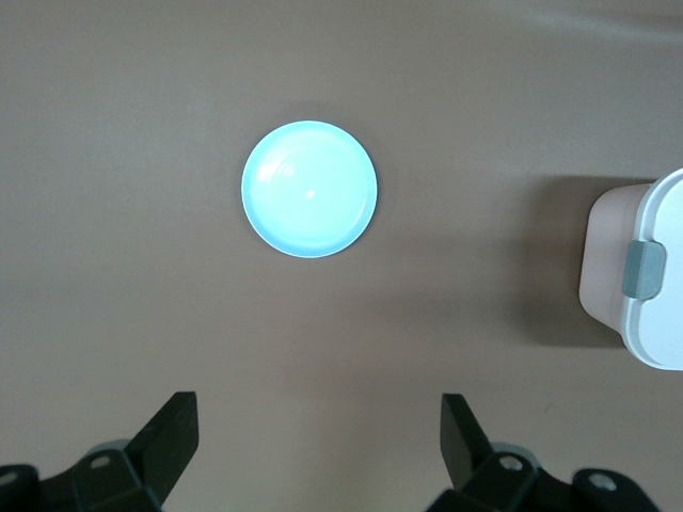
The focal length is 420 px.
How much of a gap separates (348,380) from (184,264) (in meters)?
0.30

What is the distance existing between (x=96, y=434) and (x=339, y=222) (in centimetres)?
50.0

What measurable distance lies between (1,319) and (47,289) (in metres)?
0.08

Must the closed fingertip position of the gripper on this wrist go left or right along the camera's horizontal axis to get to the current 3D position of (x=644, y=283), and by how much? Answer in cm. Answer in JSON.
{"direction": "right", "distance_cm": 34.7}

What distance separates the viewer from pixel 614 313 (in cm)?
52.4

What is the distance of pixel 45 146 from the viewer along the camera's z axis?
0.57 metres

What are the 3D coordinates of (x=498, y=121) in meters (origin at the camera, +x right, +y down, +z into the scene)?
(0.218, -0.197, 0.582)

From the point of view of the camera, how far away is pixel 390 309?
2.034ft

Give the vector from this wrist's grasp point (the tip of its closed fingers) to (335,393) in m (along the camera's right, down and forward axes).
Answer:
(-0.004, 0.142, 0.473)

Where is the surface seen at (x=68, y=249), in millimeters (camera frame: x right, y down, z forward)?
(-398, -17, 591)

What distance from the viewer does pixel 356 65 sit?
56.5cm

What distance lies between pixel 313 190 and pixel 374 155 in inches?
3.92

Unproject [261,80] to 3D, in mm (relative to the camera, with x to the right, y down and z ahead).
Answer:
(-114, -247, 565)

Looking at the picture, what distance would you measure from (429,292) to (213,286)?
0.32 metres

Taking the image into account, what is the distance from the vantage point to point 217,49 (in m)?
0.56

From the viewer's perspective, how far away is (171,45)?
1.817ft

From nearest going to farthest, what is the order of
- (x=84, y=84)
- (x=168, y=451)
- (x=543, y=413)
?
(x=168, y=451) < (x=84, y=84) < (x=543, y=413)

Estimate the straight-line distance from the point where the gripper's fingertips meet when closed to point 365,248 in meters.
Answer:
0.45

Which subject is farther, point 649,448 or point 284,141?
point 649,448

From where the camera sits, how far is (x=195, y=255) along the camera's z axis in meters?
0.60

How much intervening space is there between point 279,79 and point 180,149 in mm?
168

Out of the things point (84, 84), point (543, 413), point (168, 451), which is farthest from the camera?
point (543, 413)

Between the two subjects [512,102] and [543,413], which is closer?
[512,102]

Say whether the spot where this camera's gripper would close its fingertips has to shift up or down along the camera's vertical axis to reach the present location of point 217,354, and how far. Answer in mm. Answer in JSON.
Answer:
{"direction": "down", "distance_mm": 80}

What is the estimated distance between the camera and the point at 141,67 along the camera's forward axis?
55.7 cm

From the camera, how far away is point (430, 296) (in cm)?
61.9

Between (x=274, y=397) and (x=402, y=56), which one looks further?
(x=274, y=397)
